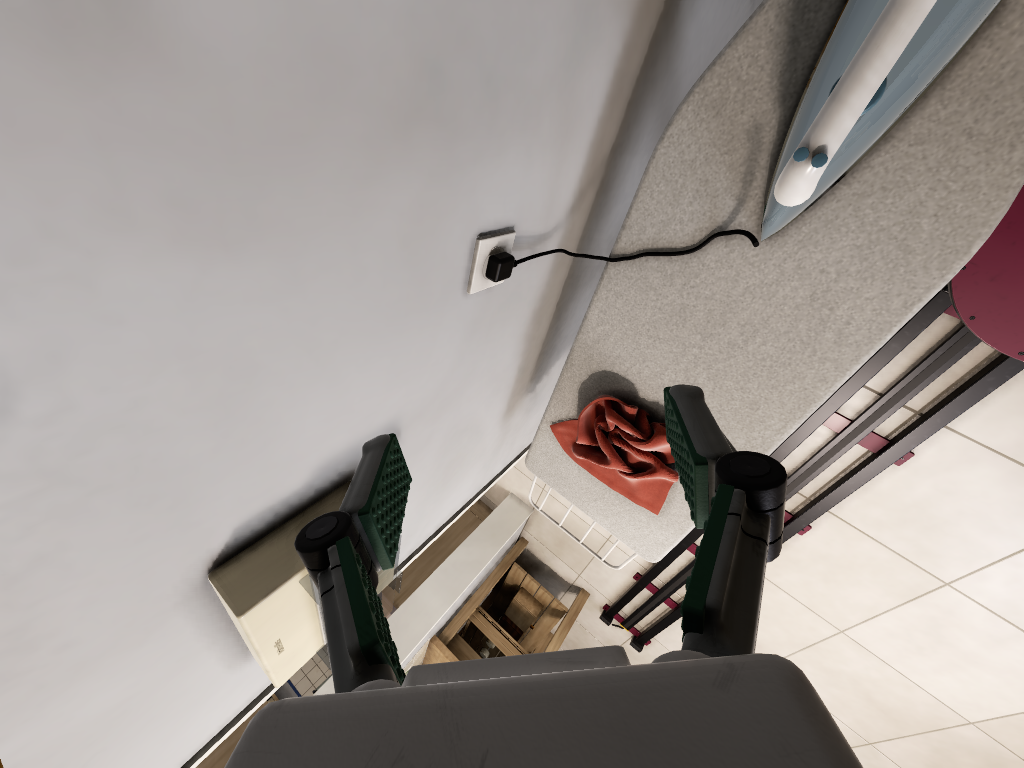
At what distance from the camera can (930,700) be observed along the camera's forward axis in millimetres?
1509

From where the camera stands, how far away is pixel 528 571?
2.84 m

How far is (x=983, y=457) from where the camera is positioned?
1133 millimetres

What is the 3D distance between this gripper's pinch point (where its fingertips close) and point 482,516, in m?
2.73

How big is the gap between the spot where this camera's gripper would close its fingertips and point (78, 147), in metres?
0.29

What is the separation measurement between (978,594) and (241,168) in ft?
7.07

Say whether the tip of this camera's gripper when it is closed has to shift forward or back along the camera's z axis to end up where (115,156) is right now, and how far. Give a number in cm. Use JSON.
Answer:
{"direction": "forward", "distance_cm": 6.7}

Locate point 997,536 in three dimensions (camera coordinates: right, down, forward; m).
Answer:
(1.474, 0.463, 1.188)

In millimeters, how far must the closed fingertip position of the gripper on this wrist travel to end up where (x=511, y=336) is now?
646

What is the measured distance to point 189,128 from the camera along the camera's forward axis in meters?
0.24

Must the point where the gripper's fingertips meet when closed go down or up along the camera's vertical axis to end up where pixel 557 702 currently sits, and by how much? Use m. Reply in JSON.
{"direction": "down", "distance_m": 0.017}

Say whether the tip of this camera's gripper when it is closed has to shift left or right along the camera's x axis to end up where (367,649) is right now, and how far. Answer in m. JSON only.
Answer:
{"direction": "left", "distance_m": 0.036}

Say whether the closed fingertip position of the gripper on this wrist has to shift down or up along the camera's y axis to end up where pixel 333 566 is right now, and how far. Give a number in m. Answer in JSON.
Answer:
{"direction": "down", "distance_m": 0.023}

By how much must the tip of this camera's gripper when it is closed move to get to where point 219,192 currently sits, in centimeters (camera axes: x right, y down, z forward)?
(-21.0, -15.6, 11.5)

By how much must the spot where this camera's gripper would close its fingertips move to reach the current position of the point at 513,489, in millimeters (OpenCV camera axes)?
(3, 661, 2383)

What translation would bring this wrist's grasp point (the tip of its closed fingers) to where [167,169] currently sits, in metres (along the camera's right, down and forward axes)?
(-0.222, -0.157, 0.087)

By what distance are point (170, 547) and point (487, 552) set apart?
1989 millimetres

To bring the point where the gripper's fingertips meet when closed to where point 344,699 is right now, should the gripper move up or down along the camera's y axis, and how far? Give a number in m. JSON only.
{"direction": "down", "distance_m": 0.021}

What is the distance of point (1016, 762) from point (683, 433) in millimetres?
2583

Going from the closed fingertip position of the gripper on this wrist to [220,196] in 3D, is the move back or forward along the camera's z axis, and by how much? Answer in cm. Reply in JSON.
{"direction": "forward", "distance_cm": 11.7}
